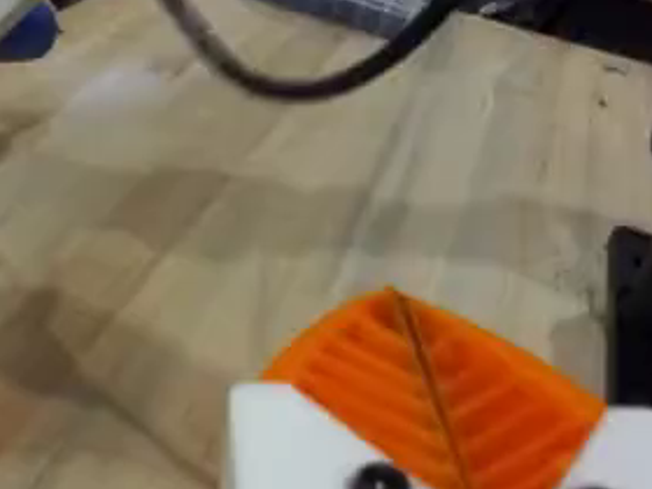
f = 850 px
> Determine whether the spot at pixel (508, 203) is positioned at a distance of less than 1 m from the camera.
Yep
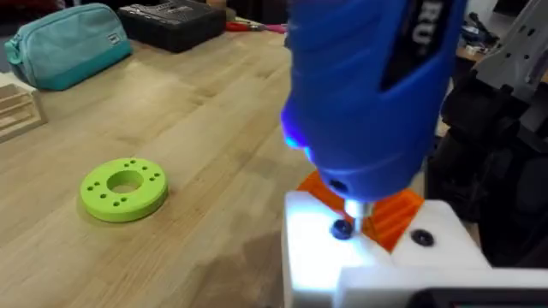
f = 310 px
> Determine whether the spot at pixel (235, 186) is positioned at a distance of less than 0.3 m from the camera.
Nope
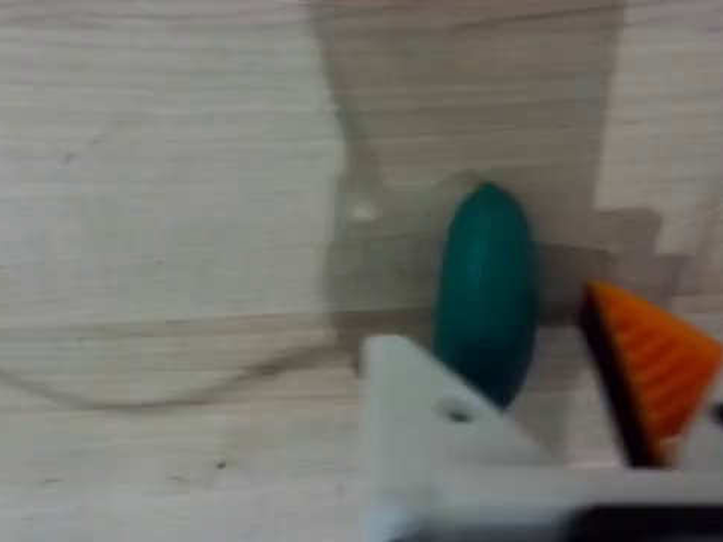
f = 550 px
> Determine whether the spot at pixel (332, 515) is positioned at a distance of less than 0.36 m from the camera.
Yep
